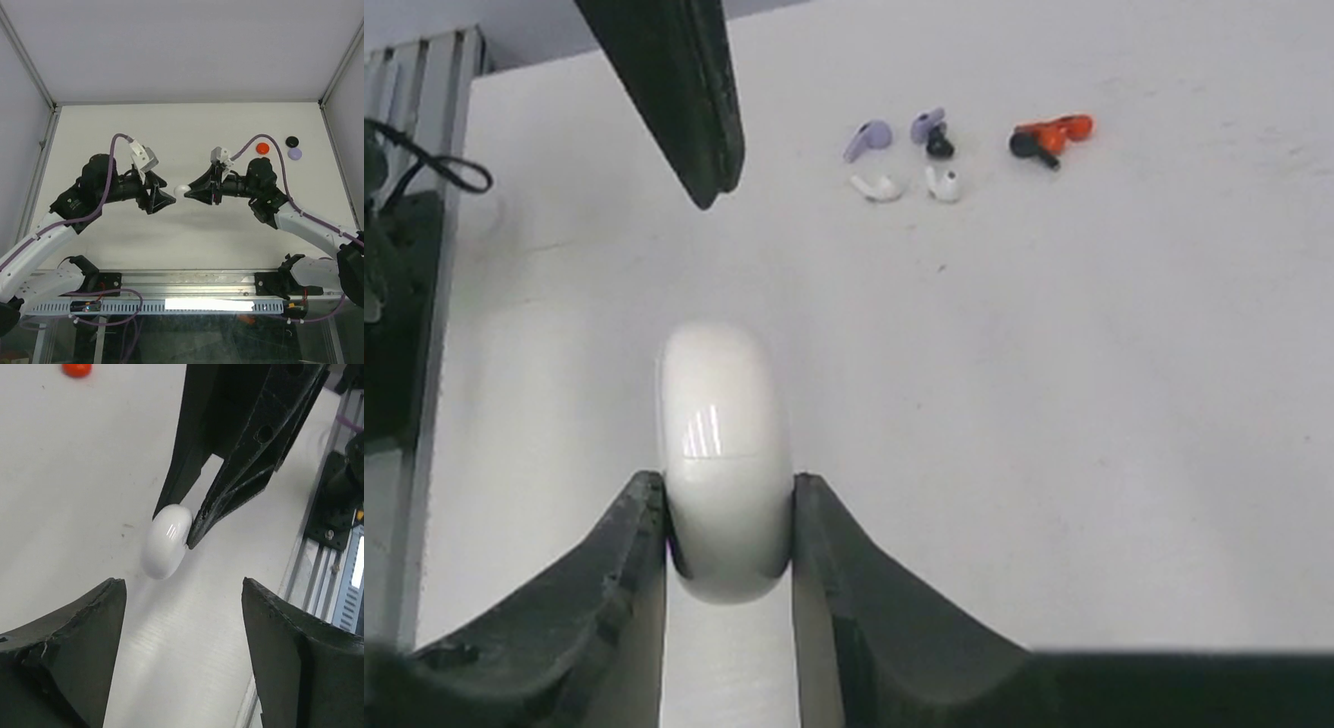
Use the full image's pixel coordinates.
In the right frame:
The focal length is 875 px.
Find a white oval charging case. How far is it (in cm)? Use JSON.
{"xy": [728, 428], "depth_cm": 13.0}
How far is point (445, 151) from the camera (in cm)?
59.5
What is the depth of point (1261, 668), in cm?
3.4
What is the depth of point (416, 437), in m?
0.44
